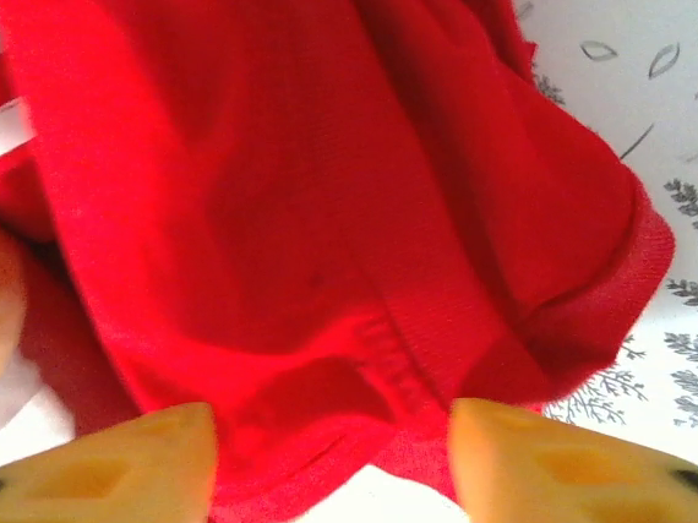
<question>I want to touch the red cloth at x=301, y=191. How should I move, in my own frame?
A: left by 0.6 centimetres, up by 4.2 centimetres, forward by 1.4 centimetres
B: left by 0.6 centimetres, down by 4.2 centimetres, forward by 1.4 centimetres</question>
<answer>A</answer>
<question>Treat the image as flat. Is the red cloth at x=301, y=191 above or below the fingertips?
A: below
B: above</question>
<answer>B</answer>
